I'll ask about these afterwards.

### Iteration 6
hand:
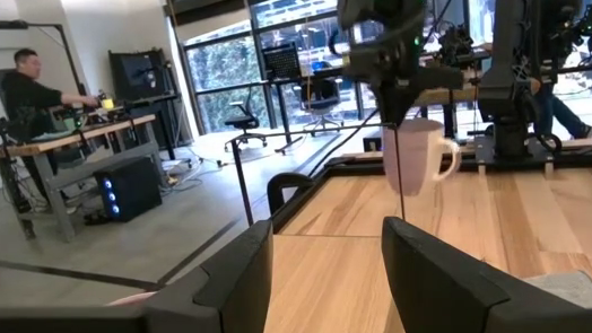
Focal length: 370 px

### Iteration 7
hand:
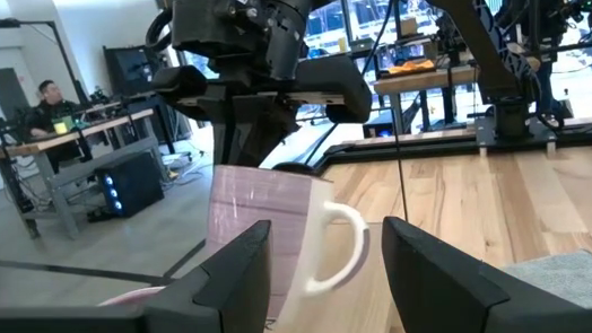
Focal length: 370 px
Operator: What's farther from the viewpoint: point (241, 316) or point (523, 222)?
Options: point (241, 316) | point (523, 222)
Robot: point (523, 222)
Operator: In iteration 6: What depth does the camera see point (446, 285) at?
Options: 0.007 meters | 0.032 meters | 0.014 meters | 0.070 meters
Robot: 0.070 meters
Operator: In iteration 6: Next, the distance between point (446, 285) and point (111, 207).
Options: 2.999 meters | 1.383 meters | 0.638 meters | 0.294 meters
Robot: 2.999 meters
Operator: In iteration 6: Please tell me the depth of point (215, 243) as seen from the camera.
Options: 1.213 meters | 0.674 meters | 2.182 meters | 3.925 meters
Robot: 2.182 meters
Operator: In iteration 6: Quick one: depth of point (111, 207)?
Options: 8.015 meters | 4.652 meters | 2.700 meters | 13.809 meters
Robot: 2.700 meters
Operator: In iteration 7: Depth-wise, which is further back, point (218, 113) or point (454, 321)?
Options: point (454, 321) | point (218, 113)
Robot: point (218, 113)
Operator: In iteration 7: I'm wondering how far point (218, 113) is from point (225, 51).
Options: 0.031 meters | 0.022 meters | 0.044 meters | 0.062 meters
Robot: 0.044 meters
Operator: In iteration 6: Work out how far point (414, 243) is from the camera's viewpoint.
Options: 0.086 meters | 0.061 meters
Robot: 0.086 meters
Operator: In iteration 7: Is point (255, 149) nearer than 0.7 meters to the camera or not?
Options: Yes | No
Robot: Yes
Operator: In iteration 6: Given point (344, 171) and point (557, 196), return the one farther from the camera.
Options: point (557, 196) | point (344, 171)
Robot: point (344, 171)
